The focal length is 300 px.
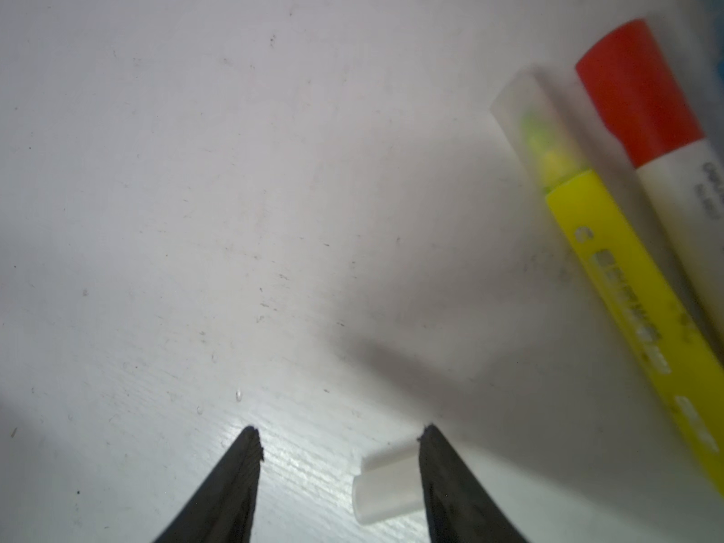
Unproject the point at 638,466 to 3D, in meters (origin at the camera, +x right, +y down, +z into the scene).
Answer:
(0.086, 0.057, 0.103)

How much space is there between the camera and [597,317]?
10.7 cm

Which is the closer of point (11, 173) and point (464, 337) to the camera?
point (464, 337)

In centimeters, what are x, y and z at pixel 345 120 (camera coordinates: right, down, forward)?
(-0.8, -6.1, 13.0)

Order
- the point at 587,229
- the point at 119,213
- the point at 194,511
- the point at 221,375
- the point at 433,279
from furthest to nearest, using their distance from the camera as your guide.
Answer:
the point at 119,213, the point at 221,375, the point at 433,279, the point at 587,229, the point at 194,511

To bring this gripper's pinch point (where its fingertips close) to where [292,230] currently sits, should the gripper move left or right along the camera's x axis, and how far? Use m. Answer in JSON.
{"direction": "left", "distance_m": 0.024}

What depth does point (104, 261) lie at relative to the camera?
16.4 centimetres

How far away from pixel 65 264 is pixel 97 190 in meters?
0.048

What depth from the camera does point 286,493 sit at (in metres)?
0.134

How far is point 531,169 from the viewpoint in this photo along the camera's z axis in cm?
10.9

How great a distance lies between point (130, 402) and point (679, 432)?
9.00 inches

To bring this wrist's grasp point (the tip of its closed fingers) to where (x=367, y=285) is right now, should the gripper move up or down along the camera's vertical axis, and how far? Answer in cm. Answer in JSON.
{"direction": "up", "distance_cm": 4.4}

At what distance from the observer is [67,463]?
0.548 feet

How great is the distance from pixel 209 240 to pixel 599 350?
0.163 meters

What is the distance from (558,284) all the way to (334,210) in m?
0.087

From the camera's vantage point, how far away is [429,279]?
0.120 meters

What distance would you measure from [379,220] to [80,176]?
0.614 ft

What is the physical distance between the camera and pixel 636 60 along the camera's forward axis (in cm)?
9.4

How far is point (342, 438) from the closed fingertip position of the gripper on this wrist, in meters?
0.037

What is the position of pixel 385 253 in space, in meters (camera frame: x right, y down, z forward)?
(0.009, -0.007, 0.125)

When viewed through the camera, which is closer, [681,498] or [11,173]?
[681,498]

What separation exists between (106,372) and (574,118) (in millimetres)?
245

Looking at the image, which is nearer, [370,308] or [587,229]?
[587,229]

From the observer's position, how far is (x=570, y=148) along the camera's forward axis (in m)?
0.100

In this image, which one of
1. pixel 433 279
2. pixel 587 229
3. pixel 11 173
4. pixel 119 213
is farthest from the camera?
pixel 11 173

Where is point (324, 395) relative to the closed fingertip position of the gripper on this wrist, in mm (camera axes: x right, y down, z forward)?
(-9, 0, 35)

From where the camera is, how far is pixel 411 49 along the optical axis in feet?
0.409
